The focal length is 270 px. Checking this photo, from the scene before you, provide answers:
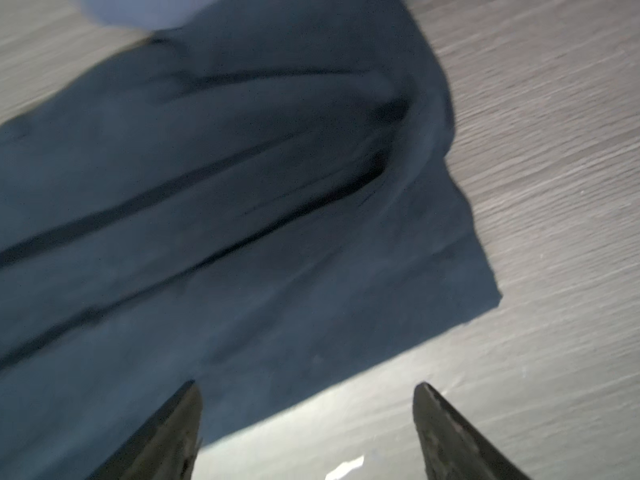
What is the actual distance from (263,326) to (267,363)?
25 mm

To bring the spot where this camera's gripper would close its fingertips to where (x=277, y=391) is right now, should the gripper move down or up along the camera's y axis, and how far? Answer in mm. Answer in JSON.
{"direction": "down", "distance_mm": 46}

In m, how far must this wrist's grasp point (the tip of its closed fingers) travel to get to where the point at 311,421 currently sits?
0.115

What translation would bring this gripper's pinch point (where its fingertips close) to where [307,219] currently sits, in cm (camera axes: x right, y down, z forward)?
(-0.3, -6.2, 6.7)

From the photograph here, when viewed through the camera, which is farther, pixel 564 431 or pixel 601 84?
pixel 564 431

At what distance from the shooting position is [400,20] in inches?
5.95

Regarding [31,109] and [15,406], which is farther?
[15,406]

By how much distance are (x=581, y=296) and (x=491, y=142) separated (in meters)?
0.110

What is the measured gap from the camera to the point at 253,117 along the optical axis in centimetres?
15.6

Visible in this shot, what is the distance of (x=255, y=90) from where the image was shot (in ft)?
0.505

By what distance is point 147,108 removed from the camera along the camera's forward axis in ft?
0.508

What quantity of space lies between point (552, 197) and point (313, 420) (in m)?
0.204

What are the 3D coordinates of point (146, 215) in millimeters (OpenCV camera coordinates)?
(-108, -14, 163)

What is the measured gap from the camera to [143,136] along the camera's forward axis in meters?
0.157

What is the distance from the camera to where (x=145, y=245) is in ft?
0.540

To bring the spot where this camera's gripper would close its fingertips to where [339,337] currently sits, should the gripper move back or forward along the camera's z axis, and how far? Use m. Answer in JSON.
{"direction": "forward", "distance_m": 0.079}

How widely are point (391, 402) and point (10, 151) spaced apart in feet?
0.939

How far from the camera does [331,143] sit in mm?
159

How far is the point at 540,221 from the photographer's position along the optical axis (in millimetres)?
168

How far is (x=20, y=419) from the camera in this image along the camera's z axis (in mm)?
178

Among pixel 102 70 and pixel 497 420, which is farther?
pixel 497 420

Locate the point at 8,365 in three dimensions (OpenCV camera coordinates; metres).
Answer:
(-0.211, 0.079, 0.173)

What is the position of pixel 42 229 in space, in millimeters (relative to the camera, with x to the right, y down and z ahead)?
(-175, -7, 162)

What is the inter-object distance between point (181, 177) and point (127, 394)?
14.3cm

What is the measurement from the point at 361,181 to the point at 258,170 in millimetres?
63
